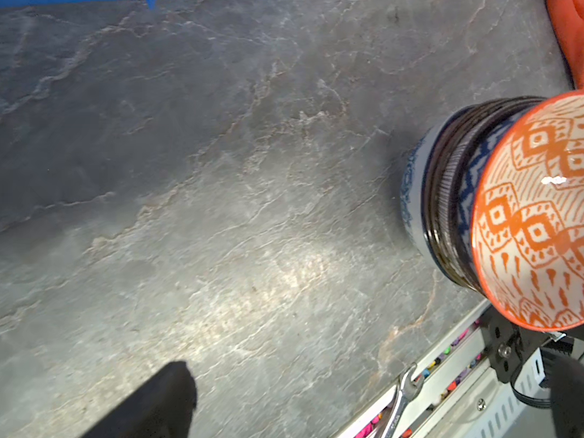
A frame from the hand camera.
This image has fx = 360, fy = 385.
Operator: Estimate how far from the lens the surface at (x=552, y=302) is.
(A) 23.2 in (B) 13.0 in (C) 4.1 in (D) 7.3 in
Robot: D
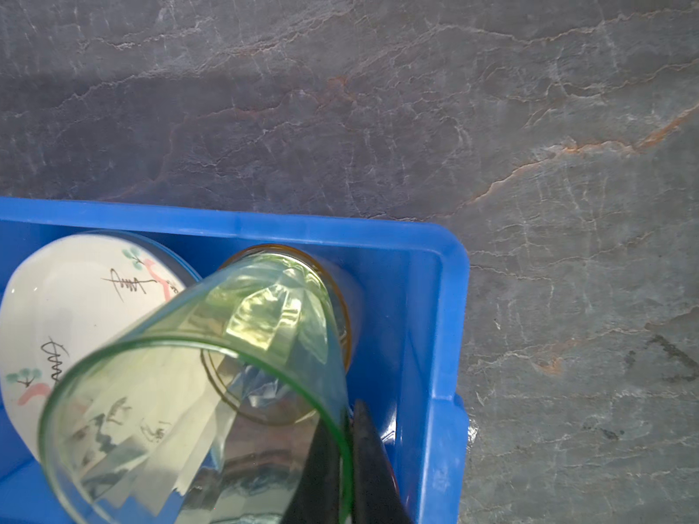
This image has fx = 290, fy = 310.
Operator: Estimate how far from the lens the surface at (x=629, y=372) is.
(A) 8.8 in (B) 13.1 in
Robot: A
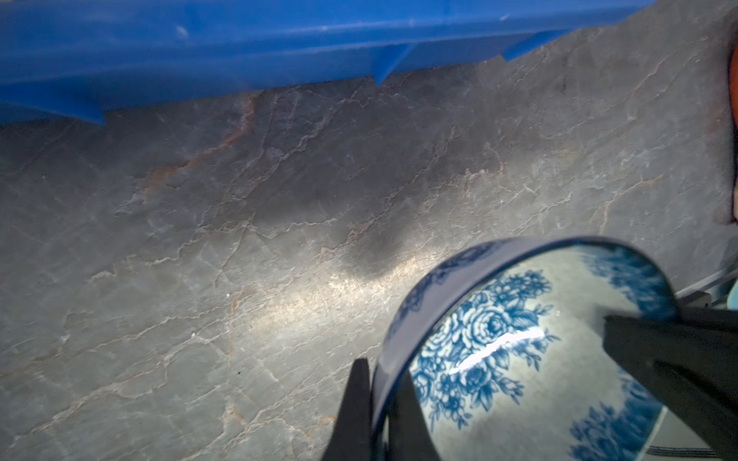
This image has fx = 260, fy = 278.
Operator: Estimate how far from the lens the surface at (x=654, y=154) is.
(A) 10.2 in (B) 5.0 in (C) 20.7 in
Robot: A
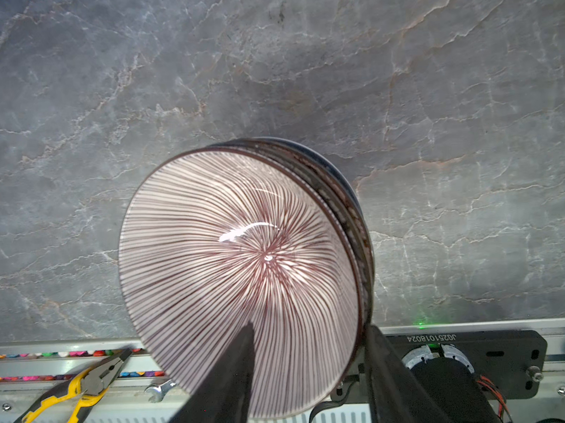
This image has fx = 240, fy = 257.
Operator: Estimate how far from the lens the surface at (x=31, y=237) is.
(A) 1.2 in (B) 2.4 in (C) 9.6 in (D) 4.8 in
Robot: C
